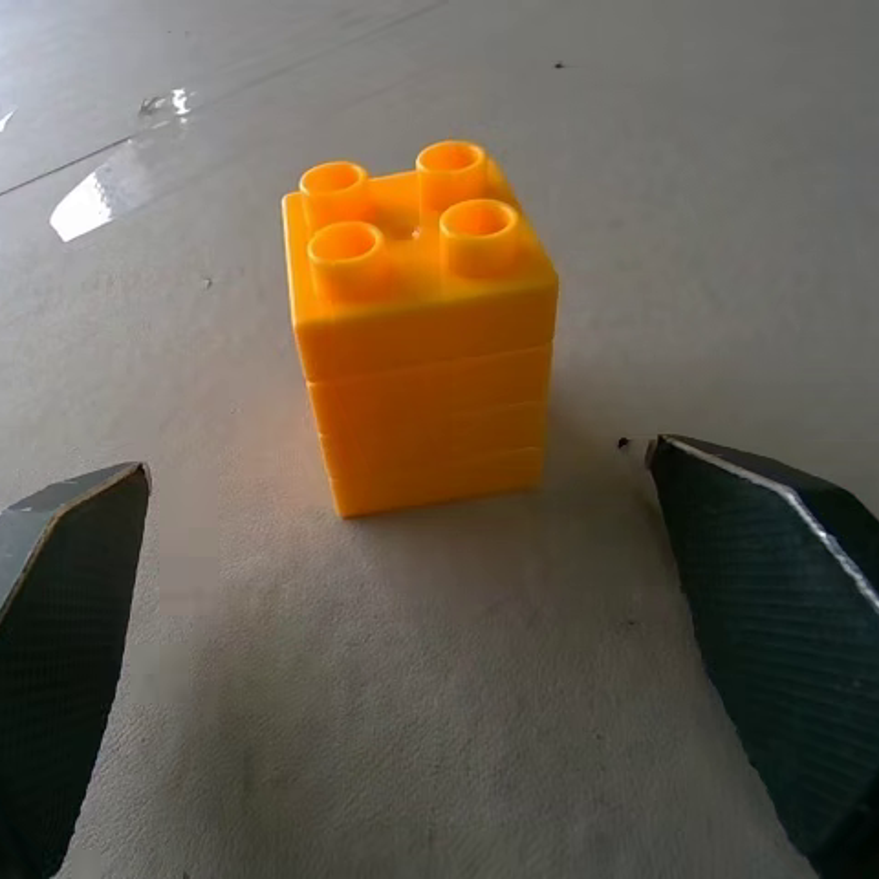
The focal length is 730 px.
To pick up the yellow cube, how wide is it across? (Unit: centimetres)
3.2
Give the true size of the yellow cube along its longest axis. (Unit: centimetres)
4.9
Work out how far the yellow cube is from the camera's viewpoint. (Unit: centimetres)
8.8
